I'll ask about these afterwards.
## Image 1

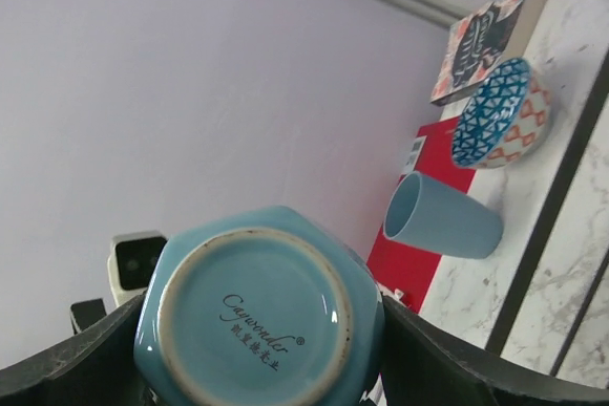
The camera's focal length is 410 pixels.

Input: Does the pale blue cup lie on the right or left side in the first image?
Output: Right.
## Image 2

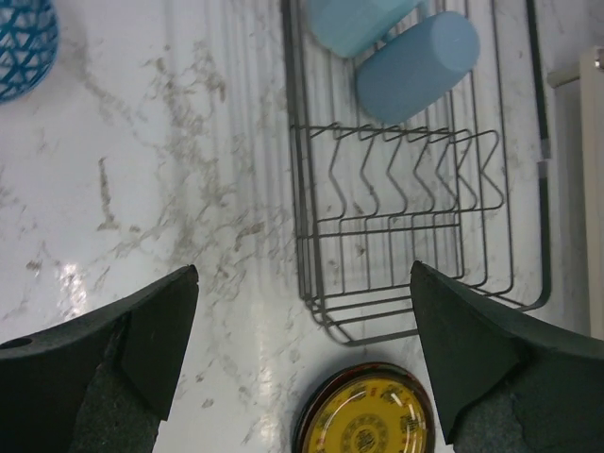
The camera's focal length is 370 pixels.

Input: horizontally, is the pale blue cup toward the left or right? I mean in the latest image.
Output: Right.
